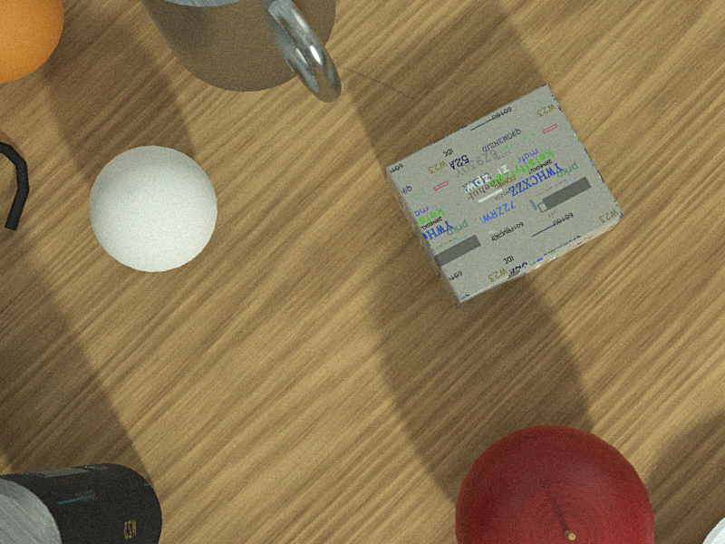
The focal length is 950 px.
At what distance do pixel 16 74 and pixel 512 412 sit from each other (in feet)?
0.91

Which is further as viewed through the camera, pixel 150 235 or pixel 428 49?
pixel 428 49

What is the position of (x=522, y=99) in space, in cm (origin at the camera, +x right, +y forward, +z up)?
(7.2, 42.8, 7.8)

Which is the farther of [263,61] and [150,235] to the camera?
[263,61]

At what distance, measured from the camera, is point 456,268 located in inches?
16.42

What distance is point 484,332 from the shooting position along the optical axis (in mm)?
442

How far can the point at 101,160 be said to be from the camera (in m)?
0.47

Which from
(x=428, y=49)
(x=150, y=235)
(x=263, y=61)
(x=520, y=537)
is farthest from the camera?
(x=428, y=49)

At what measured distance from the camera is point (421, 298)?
0.45m

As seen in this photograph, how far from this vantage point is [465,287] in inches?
16.36

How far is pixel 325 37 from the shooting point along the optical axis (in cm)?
46.3

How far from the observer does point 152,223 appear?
0.40 metres

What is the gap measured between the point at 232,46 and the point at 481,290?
0.15 m

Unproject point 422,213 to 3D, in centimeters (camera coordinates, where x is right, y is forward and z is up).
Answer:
(2.7, 42.2, 2.6)

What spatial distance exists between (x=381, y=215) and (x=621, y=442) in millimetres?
152

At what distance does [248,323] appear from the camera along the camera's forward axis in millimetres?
448

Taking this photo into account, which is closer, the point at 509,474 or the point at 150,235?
the point at 509,474

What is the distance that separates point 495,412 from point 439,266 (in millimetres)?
74

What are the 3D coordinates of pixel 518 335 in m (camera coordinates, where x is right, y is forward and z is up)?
(0.072, 0.441, -0.030)

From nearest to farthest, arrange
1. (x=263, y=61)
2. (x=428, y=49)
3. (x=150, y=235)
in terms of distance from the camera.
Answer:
1. (x=150, y=235)
2. (x=263, y=61)
3. (x=428, y=49)

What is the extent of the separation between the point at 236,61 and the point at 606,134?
17.7cm

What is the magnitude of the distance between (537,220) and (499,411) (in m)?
0.09

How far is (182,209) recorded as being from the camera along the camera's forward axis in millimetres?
407
